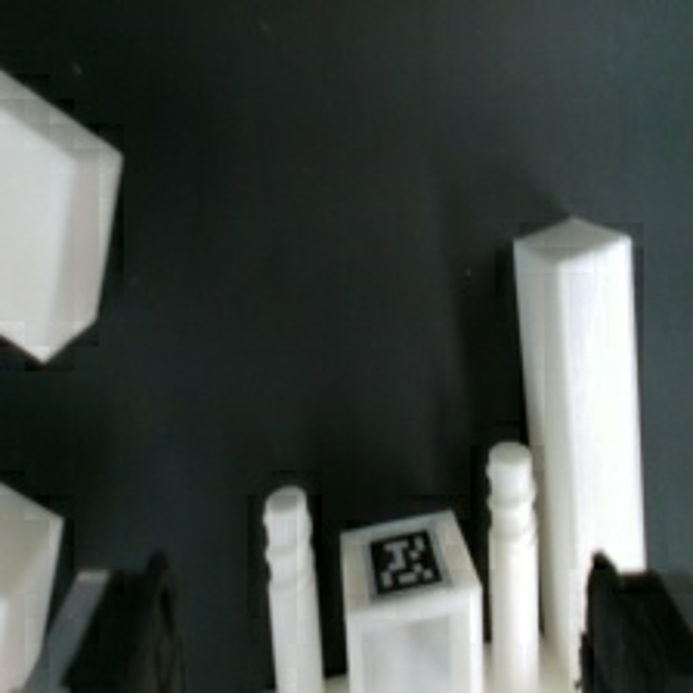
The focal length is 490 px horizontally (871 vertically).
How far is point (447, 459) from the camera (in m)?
0.167
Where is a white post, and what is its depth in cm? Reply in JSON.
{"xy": [286, 521], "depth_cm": 14.5}
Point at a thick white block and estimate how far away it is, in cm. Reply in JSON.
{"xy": [60, 180], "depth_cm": 11.8}
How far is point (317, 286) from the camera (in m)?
0.157
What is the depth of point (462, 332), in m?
0.162
